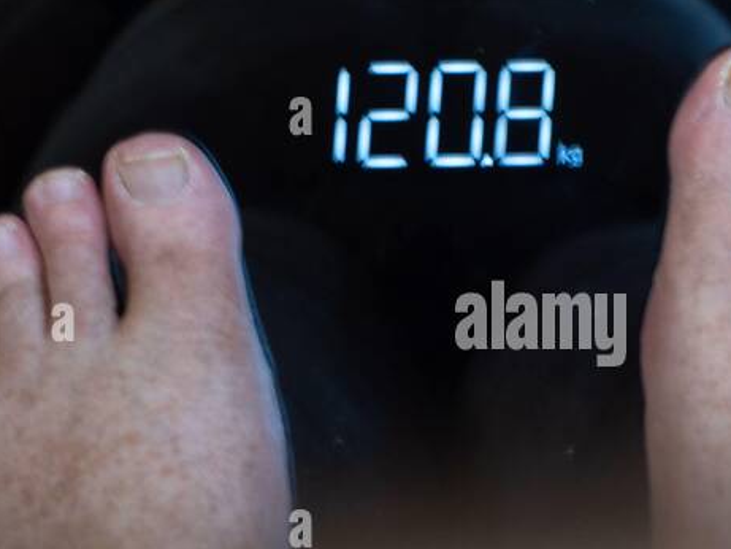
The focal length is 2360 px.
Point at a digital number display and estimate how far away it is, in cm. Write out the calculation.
Pixel: (449, 115)
Endpoints: (333, 115), (554, 115)
Apparent span = 554 − 333 = 221 px
Real span ≈ 5.5 cm
Distance = focal length × real span / apparent span = 2360 × 5.5 / 221 = 58.7 cm
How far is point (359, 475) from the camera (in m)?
0.586
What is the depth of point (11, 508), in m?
0.593
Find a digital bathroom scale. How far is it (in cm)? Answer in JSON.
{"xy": [395, 191], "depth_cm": 58.6}
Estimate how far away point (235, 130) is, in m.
0.587
